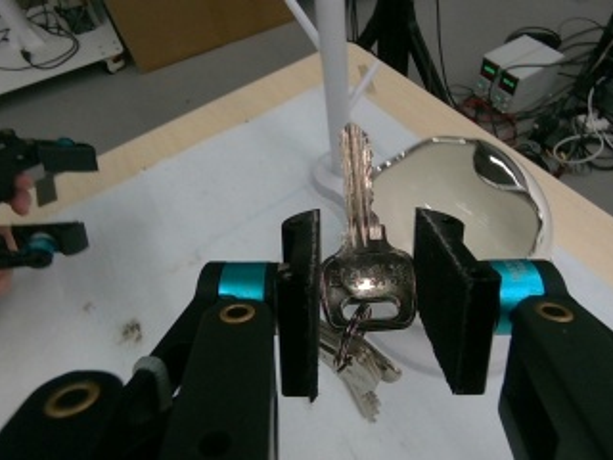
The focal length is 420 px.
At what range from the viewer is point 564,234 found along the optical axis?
37.8 centimetres

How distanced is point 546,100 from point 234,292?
1626 millimetres

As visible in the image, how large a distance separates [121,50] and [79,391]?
202.6cm

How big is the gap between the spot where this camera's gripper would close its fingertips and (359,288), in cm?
2.8

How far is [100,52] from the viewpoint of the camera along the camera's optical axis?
5.837 ft

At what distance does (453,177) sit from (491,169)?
1.84 inches

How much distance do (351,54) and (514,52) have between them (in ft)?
3.349

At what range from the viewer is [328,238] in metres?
0.385

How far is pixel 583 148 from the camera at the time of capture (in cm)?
124.1

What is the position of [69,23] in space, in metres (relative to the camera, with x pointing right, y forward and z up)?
(-1.045, 1.878, 0.912)

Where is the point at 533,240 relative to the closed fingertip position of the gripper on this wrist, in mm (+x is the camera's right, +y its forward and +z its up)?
(120, 127, 0)

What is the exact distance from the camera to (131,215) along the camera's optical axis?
0.434 metres

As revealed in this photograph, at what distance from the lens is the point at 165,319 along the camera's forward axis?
358 millimetres

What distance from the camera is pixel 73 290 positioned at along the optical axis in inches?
15.24

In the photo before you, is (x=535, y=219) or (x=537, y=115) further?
(x=537, y=115)

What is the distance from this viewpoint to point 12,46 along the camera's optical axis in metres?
1.851

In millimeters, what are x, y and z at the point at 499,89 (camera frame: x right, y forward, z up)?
(639, 1347, 467)

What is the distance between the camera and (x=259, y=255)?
38.4 centimetres

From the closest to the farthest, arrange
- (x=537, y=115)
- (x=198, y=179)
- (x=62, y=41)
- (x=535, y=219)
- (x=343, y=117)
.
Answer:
(x=535, y=219), (x=343, y=117), (x=198, y=179), (x=537, y=115), (x=62, y=41)

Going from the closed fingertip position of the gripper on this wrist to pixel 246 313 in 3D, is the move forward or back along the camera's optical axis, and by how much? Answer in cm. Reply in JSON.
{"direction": "back", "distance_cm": 4.3}

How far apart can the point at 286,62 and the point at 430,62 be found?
0.677 meters

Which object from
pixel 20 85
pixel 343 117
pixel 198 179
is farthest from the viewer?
pixel 20 85

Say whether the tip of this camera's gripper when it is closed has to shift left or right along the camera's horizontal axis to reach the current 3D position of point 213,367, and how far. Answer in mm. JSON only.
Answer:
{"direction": "left", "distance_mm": 26}

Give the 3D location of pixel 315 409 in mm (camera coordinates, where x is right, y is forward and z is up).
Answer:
(7, 299, -129)

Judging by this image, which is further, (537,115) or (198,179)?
(537,115)

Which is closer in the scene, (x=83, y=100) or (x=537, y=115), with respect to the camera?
(x=537, y=115)

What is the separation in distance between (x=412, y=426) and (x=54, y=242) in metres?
0.271
